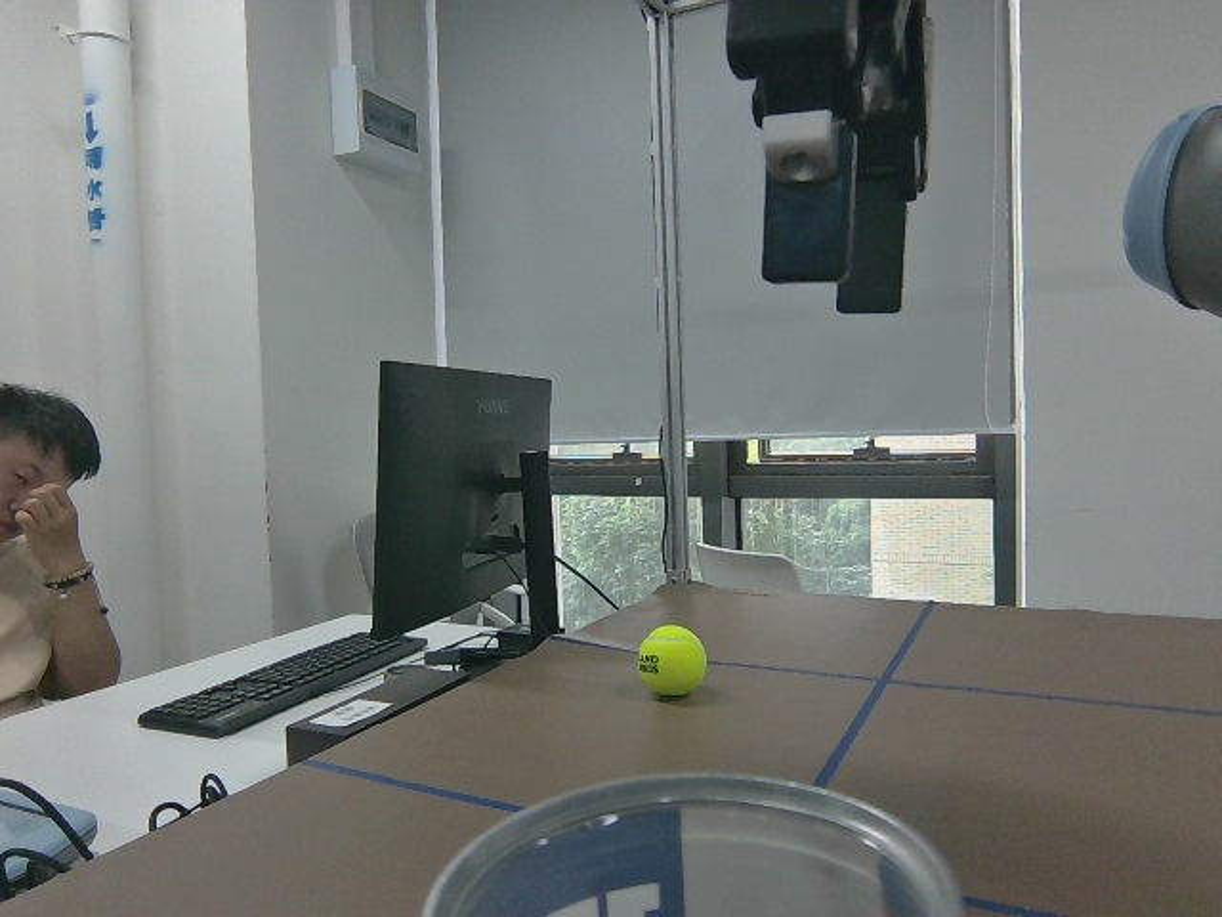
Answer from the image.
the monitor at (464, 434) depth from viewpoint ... 116 cm
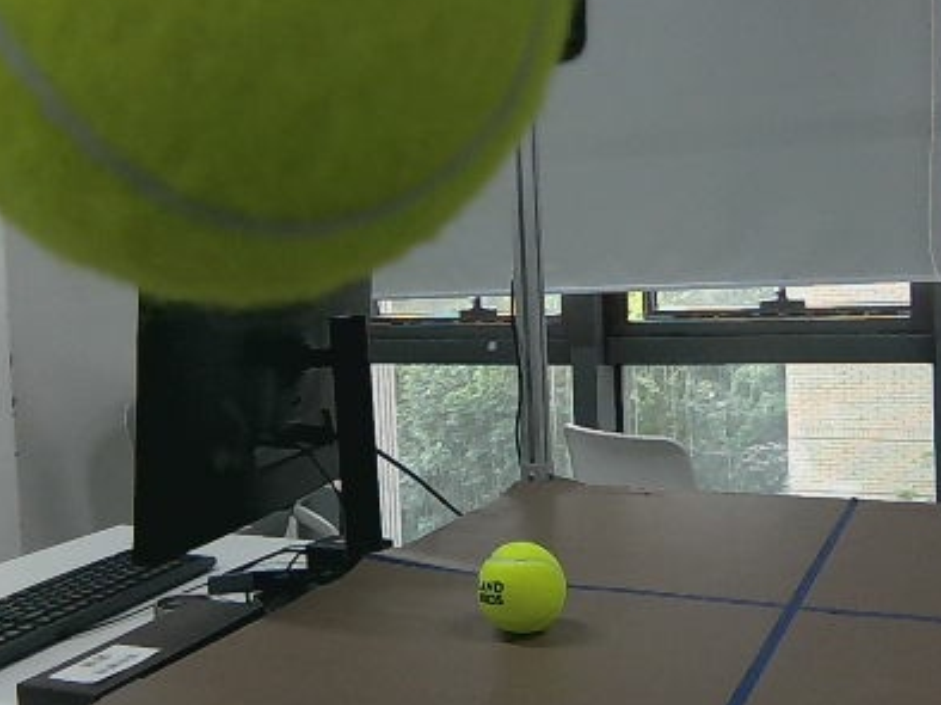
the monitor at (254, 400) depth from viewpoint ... 112 cm
